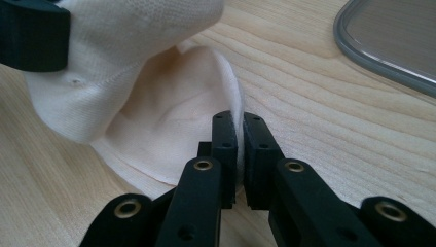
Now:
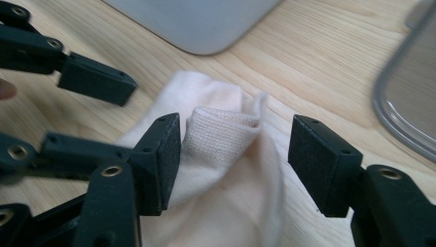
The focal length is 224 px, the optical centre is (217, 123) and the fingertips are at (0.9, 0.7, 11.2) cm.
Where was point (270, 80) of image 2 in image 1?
[235, 28]
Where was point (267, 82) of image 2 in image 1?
[232, 30]
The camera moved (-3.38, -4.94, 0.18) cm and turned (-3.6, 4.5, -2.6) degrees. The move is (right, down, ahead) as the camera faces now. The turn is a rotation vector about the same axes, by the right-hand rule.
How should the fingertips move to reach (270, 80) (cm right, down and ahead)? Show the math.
Match in image 1: (235, 28)
Lens distortion: small
Without the rotation = (235, 28) rotated by (3.6, -4.5, 2.6) degrees = (222, 12)
Disparity in y = 12 − 80 = -68 px
Pixels from centre = 12 − 123 = -111 px
Depth = (focal length × move down − pixels from centre × move ahead) / disparity = (224 × (-4.94) − (-111) × 0.18) / (-68) = (-1106.56 − (-19.98)) / (-68) = -1086.58 / (-68) = 16.0 cm
Right of the camera = (x − centre x) × depth / focal length = (270 − 217) × 16.0 / 224 = 3.8 cm
Down from the camera = (y − centre y) × depth / focal length = (80 − 123) × 16.0 / 224 = -3.1 cm
From the fingertips = (right, down, depth) − fingertips = (3.8, -3.1, 16.0) − (0.9, 0.7, 11.2) = (2.9, -3.8, 4.8) cm
Between the fingers? no
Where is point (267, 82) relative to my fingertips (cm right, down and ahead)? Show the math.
Match in image 1: (232, 30)
Lens distortion: small
Without the rotation = (232, 30) rotated by (3.6, -4.5, 2.6) degrees = (219, 14)
Disparity in y = 14 − 82 = -68 px
Pixels from centre = 14 − 123 = -109 px
Depth = (focal length × move down − pixels from centre × move ahead) / disparity = (224 × (-4.94) − (-109) × 0.18) / (-68) = (-1106.56 − (-19.62)) / (-68) = -1086.94 / (-68) = 16.0 cm
Right of the camera = (x − centre x) × depth / focal length = (267 − 217) × 16.0 / 224 = 3.6 cm
Down from the camera = (y − centre y) × depth / focal length = (82 − 123) × 16.0 / 224 = -2.9 cm
From the fingertips = (right, down, depth) − fingertips = (3.6, -2.9, 16.0) − (0.9, 0.7, 11.2) = (2.7, -3.6, 4.8) cm
Between the fingers? no
